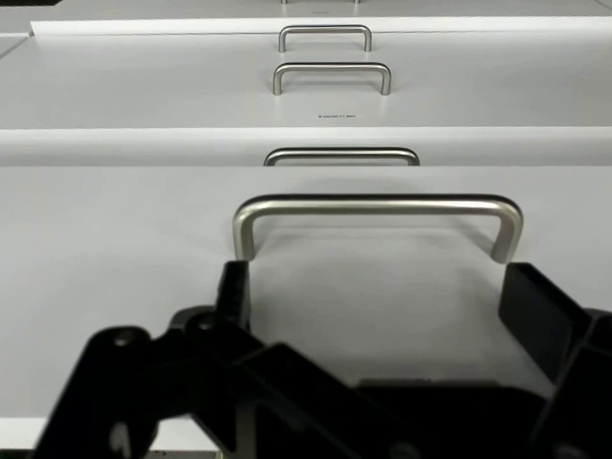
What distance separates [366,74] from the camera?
48.7 centimetres

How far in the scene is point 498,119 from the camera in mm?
404

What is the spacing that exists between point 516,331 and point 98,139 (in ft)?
1.181

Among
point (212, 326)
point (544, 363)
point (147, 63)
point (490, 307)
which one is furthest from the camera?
point (147, 63)

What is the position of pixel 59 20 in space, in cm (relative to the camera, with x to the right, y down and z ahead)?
(-33.1, -28.2, 61.7)

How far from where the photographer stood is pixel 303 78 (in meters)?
0.482

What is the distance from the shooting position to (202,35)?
0.608 metres

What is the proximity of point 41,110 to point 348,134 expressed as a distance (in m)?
0.282

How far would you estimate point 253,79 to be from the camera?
18.93 inches

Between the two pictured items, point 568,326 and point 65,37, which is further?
point 65,37

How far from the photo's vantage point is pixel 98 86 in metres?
0.468

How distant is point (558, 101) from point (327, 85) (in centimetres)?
21.2

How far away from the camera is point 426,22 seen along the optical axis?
61.3 cm

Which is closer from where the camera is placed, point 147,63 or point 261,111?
point 261,111

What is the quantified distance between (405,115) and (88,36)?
0.449 m

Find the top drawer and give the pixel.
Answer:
[68, 281]

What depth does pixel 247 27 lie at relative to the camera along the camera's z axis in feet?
2.007

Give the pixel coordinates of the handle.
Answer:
[378,206]

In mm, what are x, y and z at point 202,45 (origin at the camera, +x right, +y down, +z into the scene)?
(-128, -227, 573)
